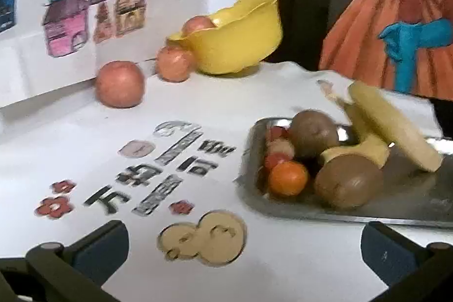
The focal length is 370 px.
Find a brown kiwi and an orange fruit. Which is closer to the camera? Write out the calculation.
Brown kiwi: at (311, 133), depth ≈ 35.8 cm
Orange fruit: at (289, 177), depth ≈ 31.4 cm
Compare the depths: 31.4 < 35.8
Answer: orange fruit
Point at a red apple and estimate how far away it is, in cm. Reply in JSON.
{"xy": [120, 86], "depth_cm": 44.5}
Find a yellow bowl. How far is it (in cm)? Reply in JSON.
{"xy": [248, 33], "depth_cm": 57.6}
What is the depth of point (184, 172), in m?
0.341
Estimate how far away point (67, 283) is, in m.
0.075
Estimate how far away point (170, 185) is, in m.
0.319
